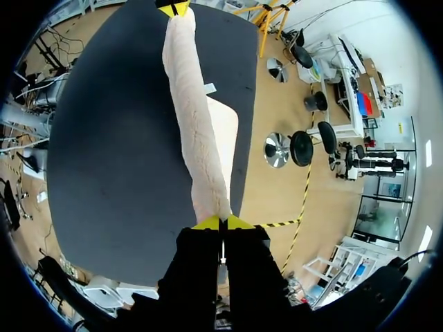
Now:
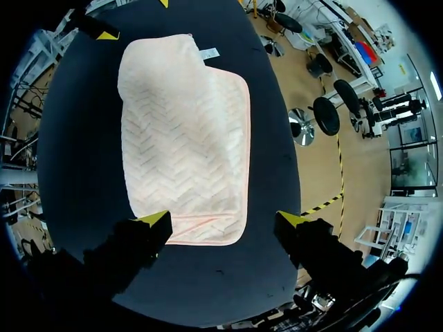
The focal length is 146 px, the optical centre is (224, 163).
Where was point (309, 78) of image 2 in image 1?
[303, 110]
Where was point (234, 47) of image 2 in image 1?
[233, 82]
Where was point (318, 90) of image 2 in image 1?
[307, 123]
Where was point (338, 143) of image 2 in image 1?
[308, 175]
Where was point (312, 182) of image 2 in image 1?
[272, 201]
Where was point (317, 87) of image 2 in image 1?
[306, 120]
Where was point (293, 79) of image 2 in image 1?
[286, 107]
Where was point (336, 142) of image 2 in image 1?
[307, 173]
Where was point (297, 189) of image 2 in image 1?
[241, 194]
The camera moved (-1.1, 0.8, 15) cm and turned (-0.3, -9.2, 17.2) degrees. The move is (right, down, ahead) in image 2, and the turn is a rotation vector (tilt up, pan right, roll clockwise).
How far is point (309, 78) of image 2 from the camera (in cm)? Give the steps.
In image 1: (303, 110)
Lens distortion: too large to triangulate
Depth by eye ~ 134.1 cm
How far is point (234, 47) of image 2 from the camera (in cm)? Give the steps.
In image 1: (233, 82)
Lens distortion: too large to triangulate
Depth by eye ~ 26.8 cm
